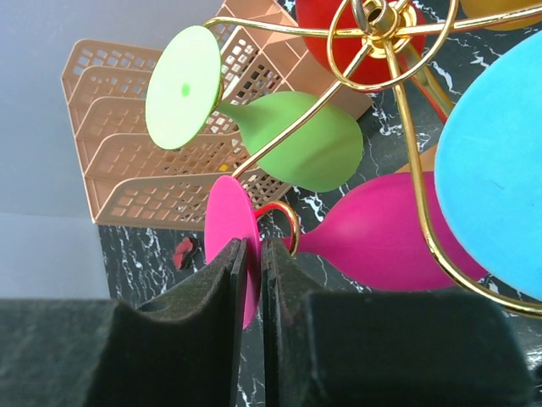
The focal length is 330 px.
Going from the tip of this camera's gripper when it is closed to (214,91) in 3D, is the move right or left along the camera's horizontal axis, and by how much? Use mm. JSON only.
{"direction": "left", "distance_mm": 22}

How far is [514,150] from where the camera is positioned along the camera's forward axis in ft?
0.30

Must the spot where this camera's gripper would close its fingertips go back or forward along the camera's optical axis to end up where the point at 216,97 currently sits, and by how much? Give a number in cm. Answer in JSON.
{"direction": "forward", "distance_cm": 2.6}

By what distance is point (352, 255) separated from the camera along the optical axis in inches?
6.99

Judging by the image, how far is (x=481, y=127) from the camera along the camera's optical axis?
96 millimetres

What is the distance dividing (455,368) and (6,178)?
102.2cm

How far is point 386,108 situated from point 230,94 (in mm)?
253

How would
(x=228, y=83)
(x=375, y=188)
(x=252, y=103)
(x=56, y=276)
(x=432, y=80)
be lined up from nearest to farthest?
(x=432, y=80) < (x=375, y=188) < (x=252, y=103) < (x=228, y=83) < (x=56, y=276)

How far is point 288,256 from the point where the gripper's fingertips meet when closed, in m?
0.04

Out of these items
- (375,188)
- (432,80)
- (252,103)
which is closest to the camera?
(432,80)

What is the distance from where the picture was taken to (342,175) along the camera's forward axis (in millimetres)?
294

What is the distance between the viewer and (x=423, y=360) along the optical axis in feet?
0.10

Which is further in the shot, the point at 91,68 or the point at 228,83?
the point at 228,83

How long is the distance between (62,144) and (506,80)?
2.937 ft

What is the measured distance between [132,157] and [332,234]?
37.3 centimetres

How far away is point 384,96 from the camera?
471 mm

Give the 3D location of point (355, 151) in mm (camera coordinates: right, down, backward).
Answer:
(72, -48, -289)

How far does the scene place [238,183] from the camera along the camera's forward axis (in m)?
0.15

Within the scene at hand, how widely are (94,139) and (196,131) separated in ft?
1.30

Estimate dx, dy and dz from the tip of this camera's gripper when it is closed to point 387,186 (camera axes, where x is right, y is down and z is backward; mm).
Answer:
(74, -28, -40)

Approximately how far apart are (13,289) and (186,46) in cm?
90.2

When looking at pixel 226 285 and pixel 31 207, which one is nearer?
pixel 226 285

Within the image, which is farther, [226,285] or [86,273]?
[86,273]

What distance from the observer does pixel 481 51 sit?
1.305 ft

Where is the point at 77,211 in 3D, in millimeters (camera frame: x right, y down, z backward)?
(-589, 15, -1003)

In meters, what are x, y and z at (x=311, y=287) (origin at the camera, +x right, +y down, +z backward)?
(0.010, 0.021, -0.088)

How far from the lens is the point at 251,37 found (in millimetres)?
541
